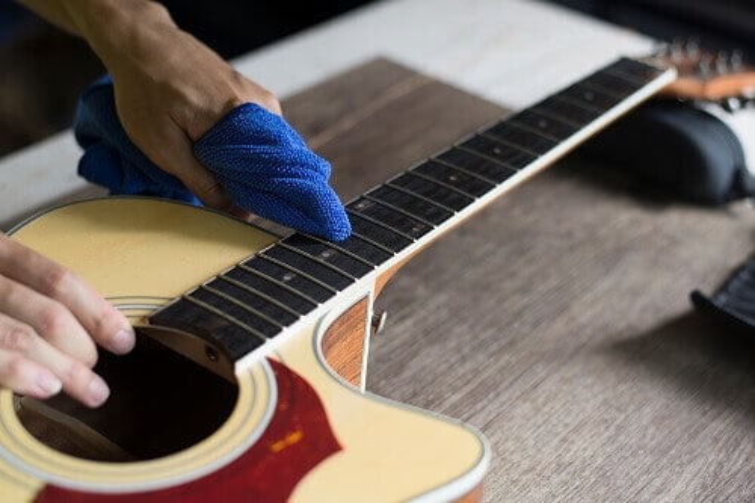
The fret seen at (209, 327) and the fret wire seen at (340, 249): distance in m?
0.101
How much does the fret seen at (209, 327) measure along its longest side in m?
0.054
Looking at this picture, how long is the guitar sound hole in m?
0.116
